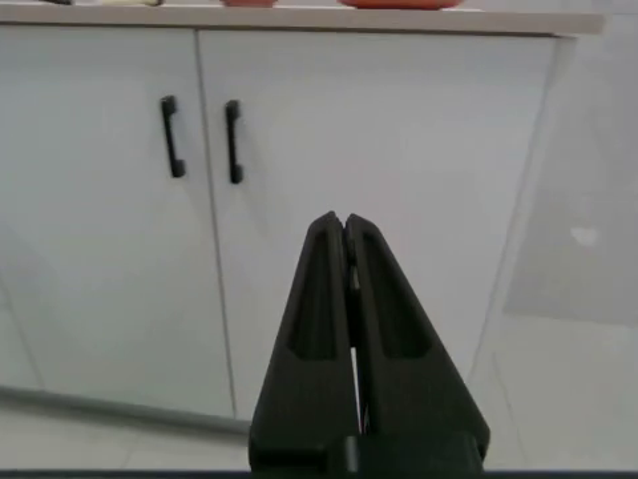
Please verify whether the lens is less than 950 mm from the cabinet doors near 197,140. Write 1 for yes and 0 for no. 1
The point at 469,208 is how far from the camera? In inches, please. 21.4 in
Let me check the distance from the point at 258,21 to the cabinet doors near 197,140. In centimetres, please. 16.5 cm
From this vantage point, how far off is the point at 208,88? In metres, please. 0.517 m
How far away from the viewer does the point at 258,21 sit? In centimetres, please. 46.2 cm
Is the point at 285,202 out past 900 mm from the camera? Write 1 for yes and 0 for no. 0
